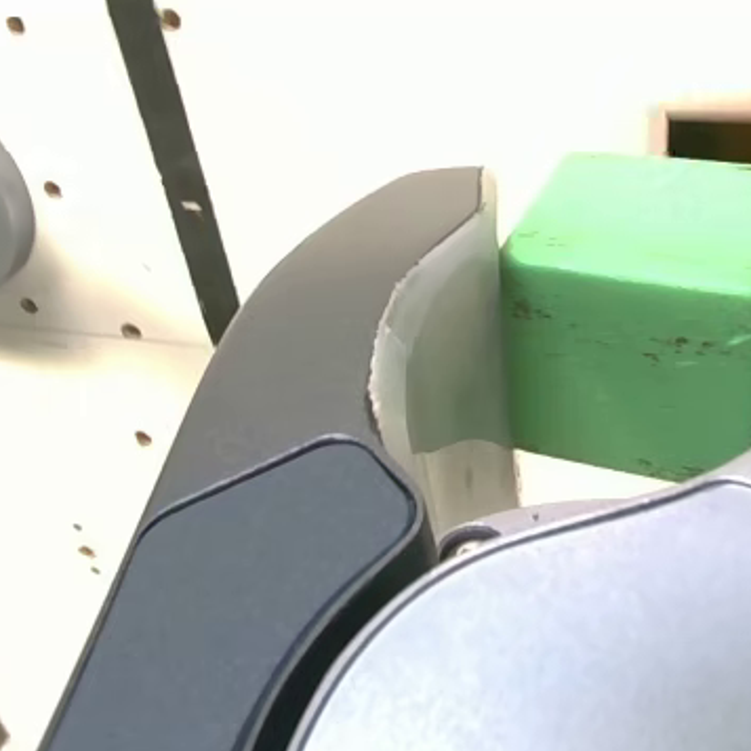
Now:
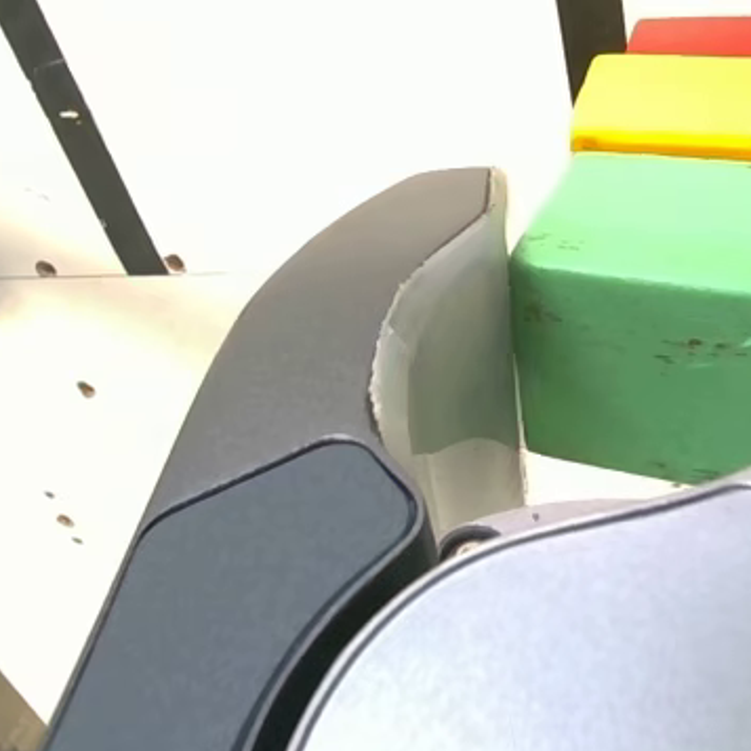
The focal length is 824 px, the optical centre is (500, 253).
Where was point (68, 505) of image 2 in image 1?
[92, 537]
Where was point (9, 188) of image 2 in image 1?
[113, 258]
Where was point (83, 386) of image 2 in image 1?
[140, 435]
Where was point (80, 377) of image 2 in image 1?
[140, 427]
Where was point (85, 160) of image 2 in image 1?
[196, 246]
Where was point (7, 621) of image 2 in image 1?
out of view
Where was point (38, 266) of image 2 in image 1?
[124, 327]
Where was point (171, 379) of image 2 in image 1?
hidden
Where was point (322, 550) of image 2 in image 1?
on the gripper
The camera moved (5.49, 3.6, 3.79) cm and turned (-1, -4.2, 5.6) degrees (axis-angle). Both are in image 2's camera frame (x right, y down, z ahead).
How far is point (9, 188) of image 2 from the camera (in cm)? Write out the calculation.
Same point in image 1: (113, 258)
Lens distortion: small
With the camera's turn undone = (113, 258) rotated by (1, 4.2, -5.6) degrees = (186, 277)
Disparity in x = 186 - 9 = 177 px
Pixels from centre = 186 - 500 = -314 px
Depth = (focal length * move right - pixels from centre * move ahead) / disparity = (824 * 5.49 - (-314) * 3.79) / 177 = (4523.76 - (-1190.06)) / 177 = 5713.82 / 177 = 32.3 cm
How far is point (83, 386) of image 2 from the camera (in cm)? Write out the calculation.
Same point in image 1: (140, 435)
Lens distortion: small
With the camera's turn undone = (140, 435) rotated by (1, 4.2, -5.6) degrees = (229, 445)
Disparity in x = 229 - 83 = 146 px
Pixels from centre = 229 - 500 = -271 px
Depth = (focal length * move right - pixels from centre * move ahead) / disparity = (824 * 5.49 - (-271) * 3.79) / 146 = (4523.76 - (-1027.09)) / 146 = 5550.85 / 146 = 38.0 cm
